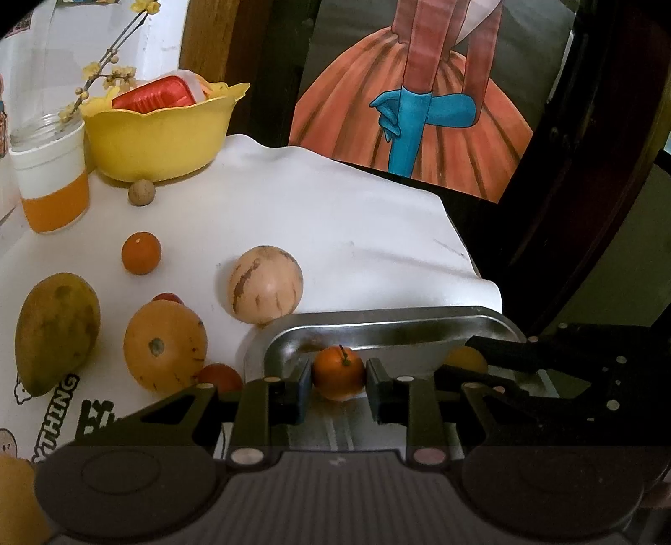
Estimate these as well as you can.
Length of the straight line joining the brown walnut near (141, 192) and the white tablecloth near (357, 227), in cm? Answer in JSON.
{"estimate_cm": 22.4}
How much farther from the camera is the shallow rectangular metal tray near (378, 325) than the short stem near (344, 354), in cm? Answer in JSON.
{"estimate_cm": 6.0}
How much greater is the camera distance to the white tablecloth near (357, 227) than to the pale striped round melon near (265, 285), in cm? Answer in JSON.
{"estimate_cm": 13.9}
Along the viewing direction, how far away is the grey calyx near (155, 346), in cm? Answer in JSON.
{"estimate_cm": 12.9}
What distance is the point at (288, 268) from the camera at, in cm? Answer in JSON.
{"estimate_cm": 18.9}
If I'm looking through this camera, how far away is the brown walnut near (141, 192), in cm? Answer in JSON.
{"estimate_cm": 24.9}
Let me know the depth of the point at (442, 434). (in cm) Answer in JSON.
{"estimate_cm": 6.8}
